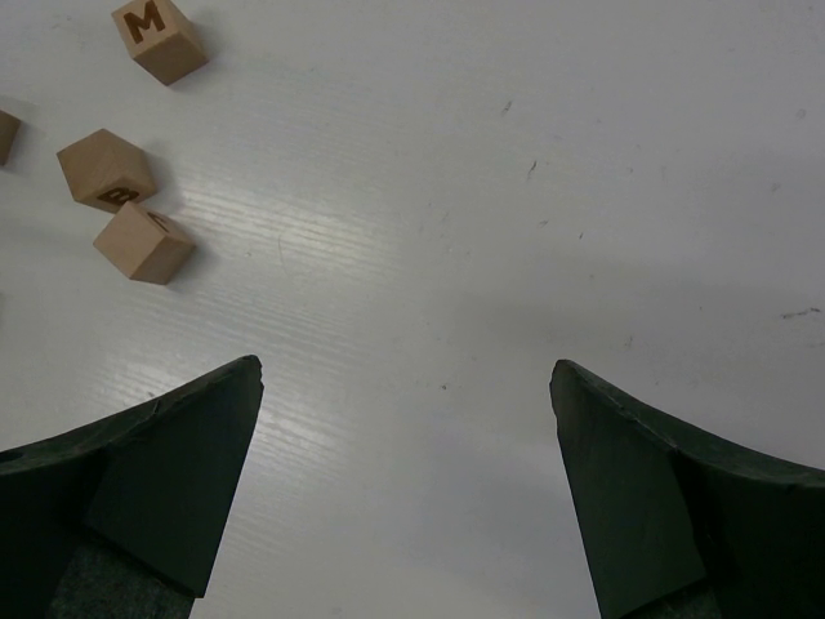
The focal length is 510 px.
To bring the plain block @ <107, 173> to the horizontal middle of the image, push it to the right.
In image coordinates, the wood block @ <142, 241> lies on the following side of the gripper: left.
